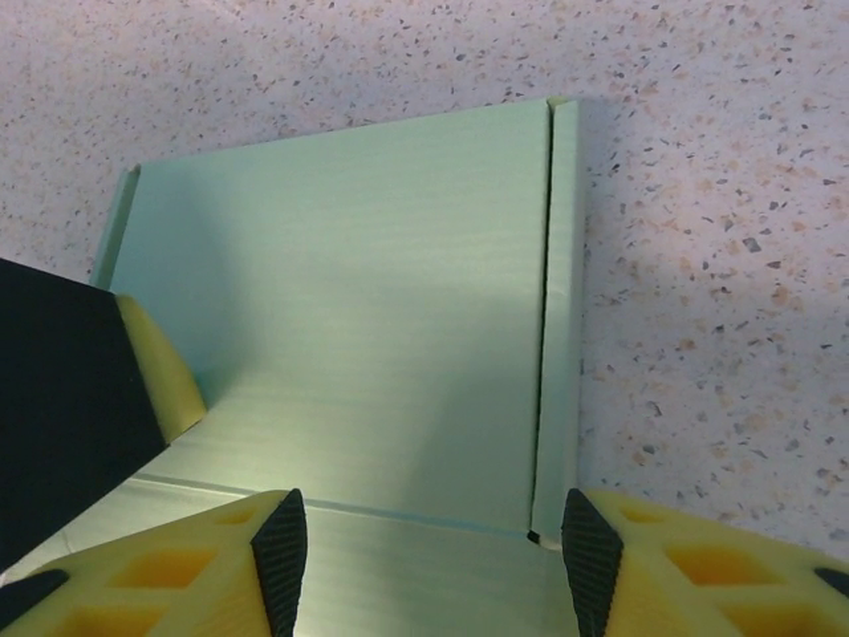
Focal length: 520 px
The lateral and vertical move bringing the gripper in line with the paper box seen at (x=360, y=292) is 19 mm left and 20 mm up.
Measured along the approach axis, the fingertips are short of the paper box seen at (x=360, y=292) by 57 mm.
